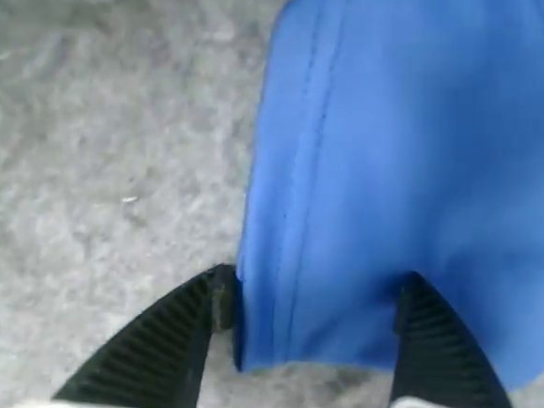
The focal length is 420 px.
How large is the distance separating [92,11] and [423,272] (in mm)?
107

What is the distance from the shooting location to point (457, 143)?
0.11m

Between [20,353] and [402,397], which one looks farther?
[20,353]

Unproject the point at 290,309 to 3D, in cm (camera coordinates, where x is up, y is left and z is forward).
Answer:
(-3.0, -0.5, 11.8)

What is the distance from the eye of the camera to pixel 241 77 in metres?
0.11

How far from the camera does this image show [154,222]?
11.4 centimetres

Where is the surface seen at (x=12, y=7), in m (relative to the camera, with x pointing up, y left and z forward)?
(0.045, 0.059, 0.097)

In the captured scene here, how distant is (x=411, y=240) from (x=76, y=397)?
8.7 cm

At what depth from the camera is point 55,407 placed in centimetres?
7.2

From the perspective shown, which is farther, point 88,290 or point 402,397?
point 88,290

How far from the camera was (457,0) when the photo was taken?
10.6 centimetres

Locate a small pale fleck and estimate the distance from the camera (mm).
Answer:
(129, 198), 111 mm

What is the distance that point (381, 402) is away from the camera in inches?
5.40

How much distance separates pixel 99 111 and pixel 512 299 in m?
0.12

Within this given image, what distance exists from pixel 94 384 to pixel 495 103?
11.6 cm

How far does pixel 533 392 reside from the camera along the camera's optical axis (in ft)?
0.48

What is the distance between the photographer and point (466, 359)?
8.6 cm

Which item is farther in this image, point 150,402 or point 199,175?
point 199,175
